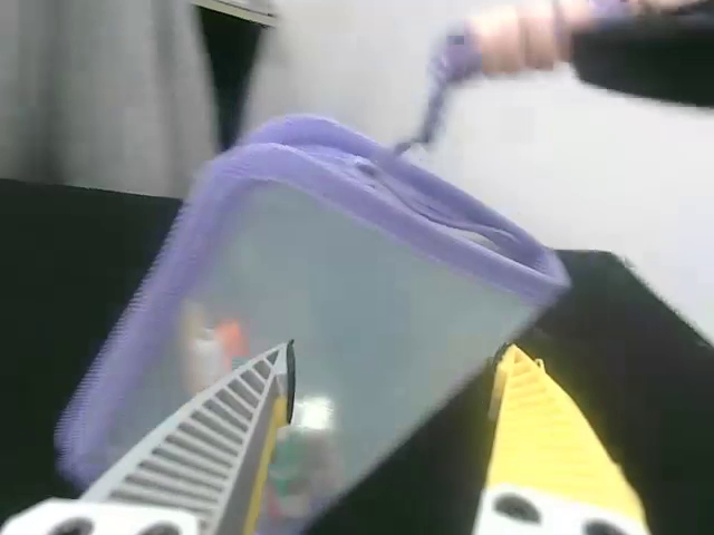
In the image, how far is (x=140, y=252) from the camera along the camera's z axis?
449 mm

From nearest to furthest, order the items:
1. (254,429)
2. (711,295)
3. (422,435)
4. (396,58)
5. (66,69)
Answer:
(254,429) < (422,435) < (66,69) < (711,295) < (396,58)

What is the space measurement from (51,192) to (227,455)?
0.480 meters

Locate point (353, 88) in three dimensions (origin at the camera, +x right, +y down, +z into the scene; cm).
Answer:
(2.3, -48.5, 142.7)

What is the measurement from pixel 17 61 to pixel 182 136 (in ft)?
0.584

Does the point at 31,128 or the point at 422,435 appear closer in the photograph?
the point at 422,435

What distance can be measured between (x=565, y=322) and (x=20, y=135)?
62.7cm

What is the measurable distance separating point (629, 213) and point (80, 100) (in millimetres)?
801

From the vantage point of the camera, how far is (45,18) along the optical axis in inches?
19.62

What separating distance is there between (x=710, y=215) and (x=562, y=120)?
307 mm

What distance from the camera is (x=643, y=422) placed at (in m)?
0.461

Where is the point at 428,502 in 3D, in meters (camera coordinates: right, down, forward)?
(0.055, 0.159, 0.336)

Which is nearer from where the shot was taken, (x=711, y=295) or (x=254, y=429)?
(x=254, y=429)

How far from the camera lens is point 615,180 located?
2.769ft

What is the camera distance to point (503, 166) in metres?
1.041

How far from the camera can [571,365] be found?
0.505 m

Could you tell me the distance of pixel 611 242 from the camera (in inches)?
33.41

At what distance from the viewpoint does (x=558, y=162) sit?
94.0 cm

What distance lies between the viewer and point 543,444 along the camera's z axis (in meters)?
0.092

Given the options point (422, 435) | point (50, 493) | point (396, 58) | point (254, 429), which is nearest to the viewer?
point (254, 429)

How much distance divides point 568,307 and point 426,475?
332 millimetres

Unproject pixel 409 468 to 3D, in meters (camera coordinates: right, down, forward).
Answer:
(0.045, 0.144, 0.352)
